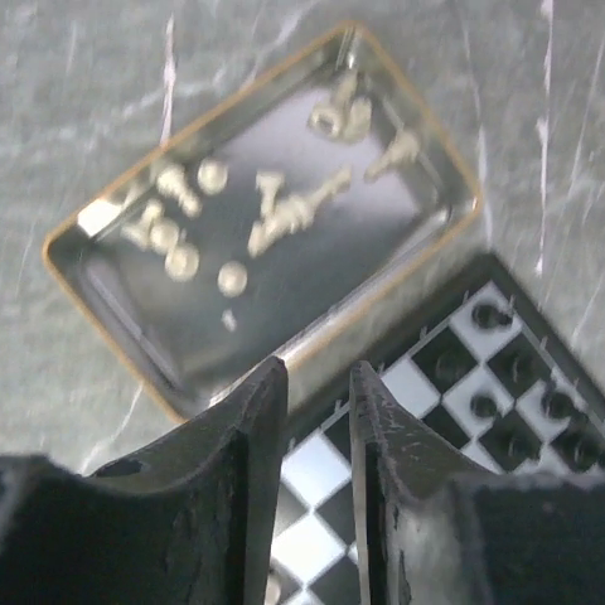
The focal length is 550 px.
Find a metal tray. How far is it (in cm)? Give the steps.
Location: (190, 337)
Endpoints: (114, 348), (422, 102)
Apparent size = √((422 - 114)² + (348 - 102)²) = 394 px
Real size ≈ 21.5 cm
Depth = focal length × real size / apparent size = 550 × 21.5 / 394 = 30.0 cm
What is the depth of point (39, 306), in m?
0.298
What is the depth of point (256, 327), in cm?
31.1
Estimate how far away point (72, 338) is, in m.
0.301
